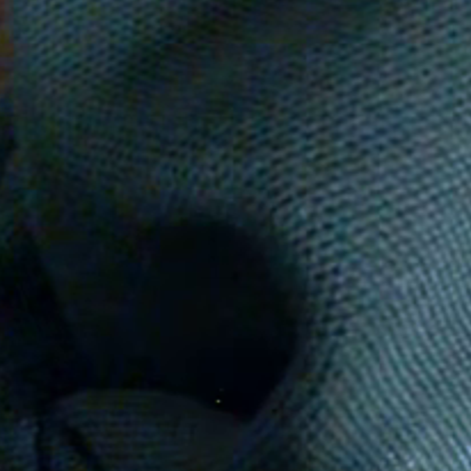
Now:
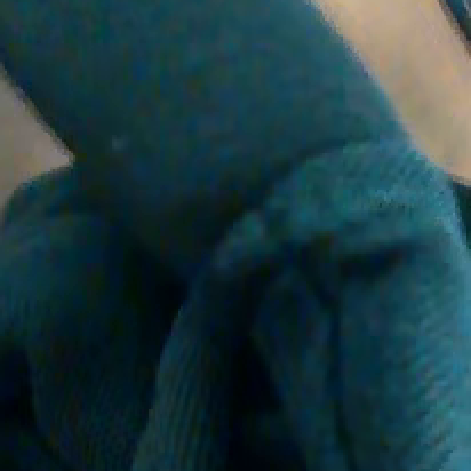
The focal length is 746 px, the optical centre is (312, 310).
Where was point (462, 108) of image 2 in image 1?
out of view
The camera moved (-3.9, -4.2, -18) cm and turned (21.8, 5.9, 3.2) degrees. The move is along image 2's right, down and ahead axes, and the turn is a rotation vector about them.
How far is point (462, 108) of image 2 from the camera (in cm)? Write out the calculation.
Same point in image 1: out of view, so can't triangulate
Estimated depth ≈ 43.3 cm
